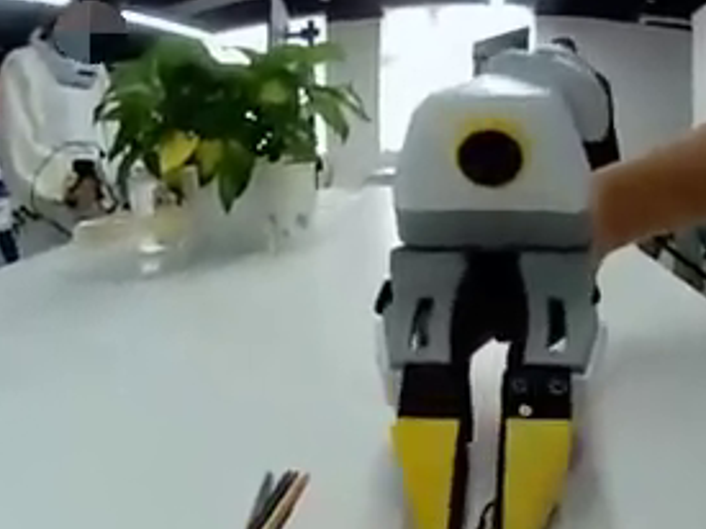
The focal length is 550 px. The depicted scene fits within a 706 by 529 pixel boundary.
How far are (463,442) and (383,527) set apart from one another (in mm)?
45

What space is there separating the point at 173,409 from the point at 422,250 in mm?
163

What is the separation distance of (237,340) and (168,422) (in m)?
0.12

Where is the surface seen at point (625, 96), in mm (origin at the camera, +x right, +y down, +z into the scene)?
(2462, -1710, 4543)

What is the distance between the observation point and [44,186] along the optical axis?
3.994 ft

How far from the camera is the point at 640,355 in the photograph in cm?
29.9

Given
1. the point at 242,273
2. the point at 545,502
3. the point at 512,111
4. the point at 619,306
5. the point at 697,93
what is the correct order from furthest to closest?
the point at 697,93 > the point at 242,273 > the point at 619,306 > the point at 512,111 > the point at 545,502

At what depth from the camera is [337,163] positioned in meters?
5.51

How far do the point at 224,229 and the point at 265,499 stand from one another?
22.41 inches

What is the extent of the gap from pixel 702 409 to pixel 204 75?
68.3 cm

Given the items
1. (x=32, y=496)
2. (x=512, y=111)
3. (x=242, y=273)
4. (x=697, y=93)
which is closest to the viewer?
(x=512, y=111)

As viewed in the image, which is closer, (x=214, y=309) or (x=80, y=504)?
(x=80, y=504)

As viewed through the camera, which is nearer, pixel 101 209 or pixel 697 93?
pixel 101 209

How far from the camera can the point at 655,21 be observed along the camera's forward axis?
439.3 cm

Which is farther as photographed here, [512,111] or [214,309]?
[214,309]

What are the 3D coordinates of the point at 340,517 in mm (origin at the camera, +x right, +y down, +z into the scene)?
(-8, 89, 180)

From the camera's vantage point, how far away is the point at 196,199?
70.2 centimetres

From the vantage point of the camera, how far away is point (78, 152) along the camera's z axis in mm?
1297

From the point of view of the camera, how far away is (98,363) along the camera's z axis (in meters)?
0.37

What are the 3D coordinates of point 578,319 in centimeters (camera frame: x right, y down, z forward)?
(8.0, 1.9, 18.1)

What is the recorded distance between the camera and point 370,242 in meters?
0.75

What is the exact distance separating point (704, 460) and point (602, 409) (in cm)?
6.3

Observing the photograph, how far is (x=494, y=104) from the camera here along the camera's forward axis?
18.3 cm
